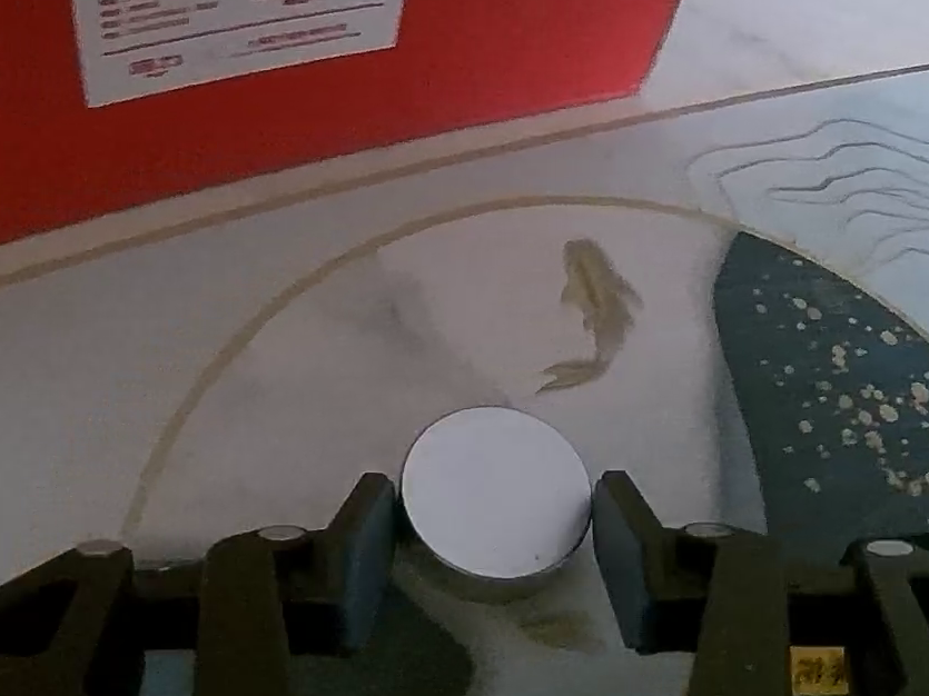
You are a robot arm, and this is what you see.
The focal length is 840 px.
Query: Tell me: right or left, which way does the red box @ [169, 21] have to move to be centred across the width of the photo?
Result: right
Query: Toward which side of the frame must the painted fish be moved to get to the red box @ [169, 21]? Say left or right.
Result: left
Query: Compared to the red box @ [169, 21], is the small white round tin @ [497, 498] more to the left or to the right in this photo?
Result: right
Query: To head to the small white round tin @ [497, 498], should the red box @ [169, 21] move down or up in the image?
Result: down
